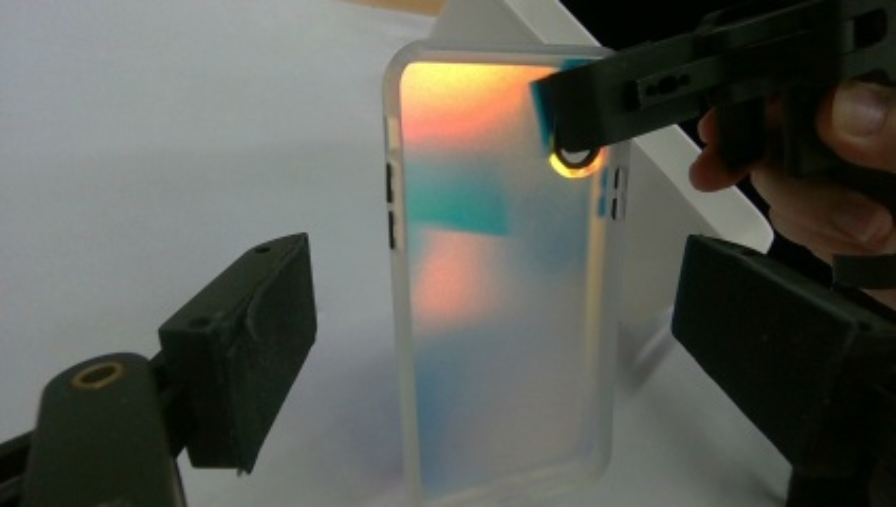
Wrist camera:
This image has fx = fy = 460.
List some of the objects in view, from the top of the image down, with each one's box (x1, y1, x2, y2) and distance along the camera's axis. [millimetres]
1. white plastic stand: [431, 0, 771, 325], 266 mm
2. translucent phone case: [385, 42, 628, 505], 138 mm

